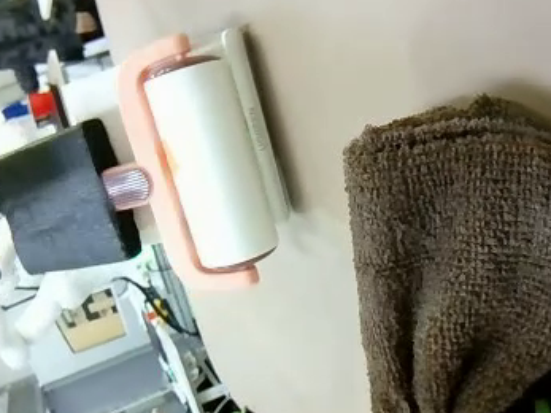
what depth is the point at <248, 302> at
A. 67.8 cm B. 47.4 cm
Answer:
B. 47.4 cm
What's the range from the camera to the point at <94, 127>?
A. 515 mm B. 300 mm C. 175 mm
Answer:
B. 300 mm
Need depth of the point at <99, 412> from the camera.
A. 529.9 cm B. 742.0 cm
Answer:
A. 529.9 cm
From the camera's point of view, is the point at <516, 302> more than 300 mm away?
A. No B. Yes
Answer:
A. No
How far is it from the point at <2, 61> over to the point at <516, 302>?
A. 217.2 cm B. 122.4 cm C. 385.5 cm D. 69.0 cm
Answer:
A. 217.2 cm
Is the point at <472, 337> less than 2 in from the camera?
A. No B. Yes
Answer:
A. No
